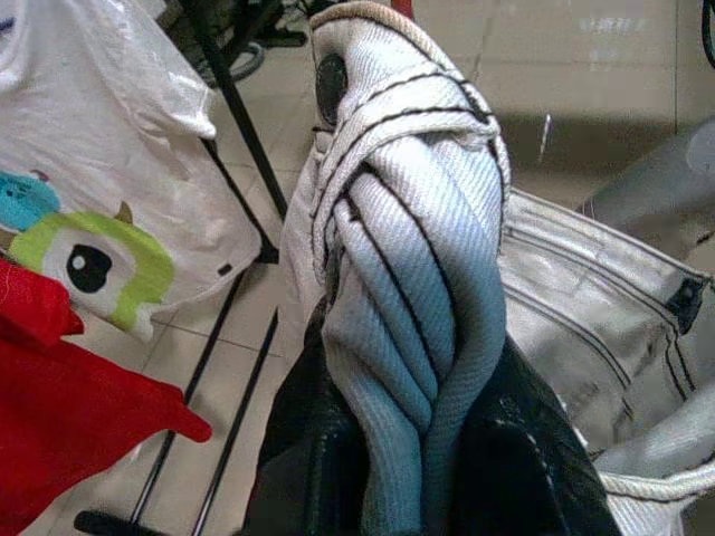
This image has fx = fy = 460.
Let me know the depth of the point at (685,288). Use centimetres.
27.2 centimeters.
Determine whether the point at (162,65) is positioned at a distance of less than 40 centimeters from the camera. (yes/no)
No.
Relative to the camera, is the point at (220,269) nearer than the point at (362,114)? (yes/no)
No.
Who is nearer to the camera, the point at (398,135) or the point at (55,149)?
The point at (398,135).
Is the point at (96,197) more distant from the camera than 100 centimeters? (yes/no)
No.
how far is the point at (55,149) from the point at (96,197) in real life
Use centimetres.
9.1 centimeters.
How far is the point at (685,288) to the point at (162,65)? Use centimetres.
60.6 centimeters.
